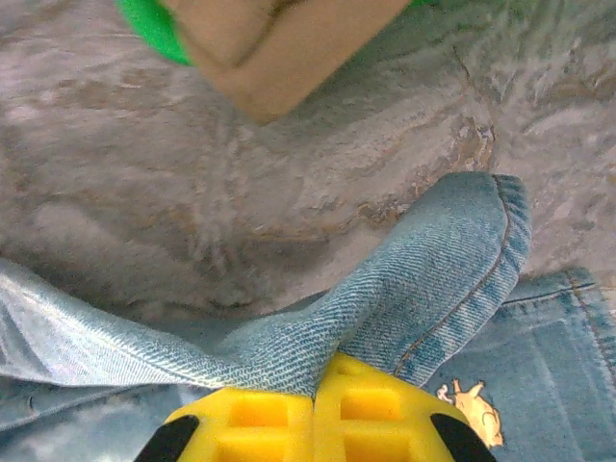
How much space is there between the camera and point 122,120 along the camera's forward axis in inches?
13.24

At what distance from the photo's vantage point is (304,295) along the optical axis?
30.7 centimetres

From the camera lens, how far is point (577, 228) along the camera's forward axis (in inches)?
10.55

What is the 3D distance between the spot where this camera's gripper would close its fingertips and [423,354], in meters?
0.033

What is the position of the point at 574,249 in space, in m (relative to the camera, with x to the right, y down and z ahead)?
(0.191, 0.013, 0.269)

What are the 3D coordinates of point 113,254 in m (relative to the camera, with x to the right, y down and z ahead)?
(-0.179, 0.021, 0.341)

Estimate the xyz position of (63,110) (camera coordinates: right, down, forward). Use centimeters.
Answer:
(-23.0, -11.4, 34.8)

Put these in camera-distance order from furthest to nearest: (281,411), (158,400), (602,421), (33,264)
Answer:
(33,264)
(158,400)
(602,421)
(281,411)

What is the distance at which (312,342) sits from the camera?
78mm

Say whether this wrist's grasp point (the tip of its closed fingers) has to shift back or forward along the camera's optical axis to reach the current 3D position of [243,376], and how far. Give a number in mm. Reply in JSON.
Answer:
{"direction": "back", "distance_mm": 20}

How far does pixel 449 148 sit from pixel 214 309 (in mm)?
232

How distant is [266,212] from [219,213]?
1.62 inches

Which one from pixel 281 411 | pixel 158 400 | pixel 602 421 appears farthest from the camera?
pixel 158 400

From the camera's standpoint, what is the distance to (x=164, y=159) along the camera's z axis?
0.329 m

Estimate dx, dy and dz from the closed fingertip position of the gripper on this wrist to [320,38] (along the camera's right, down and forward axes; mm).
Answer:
(5, -139, 107)

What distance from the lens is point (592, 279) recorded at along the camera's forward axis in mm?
262

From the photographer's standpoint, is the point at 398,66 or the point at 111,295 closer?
the point at 398,66

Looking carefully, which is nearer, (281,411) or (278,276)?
(281,411)

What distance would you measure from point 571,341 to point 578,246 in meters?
0.068

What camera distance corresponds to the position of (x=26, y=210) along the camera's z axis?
0.358 meters

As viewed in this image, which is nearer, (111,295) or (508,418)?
(508,418)

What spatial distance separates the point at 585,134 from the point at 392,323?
0.849 feet

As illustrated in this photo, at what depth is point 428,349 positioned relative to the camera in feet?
0.346

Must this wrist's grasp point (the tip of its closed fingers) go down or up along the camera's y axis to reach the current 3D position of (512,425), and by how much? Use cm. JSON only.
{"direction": "down", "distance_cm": 10.9}

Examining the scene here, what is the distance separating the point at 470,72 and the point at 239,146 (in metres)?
0.189

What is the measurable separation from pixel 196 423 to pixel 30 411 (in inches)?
15.82

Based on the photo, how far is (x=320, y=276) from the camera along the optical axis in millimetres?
304
